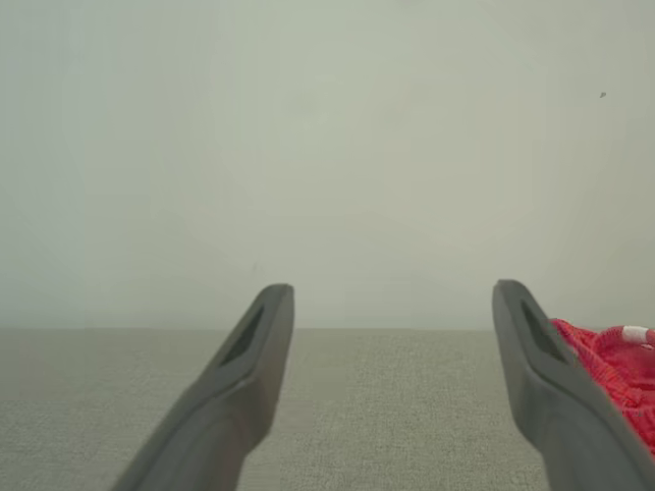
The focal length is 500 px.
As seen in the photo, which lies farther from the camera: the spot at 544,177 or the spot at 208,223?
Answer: The spot at 208,223.
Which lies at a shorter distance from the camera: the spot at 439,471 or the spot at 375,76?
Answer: The spot at 439,471.
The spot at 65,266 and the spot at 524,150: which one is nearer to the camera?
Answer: The spot at 524,150.
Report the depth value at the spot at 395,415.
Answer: 32.5 cm.
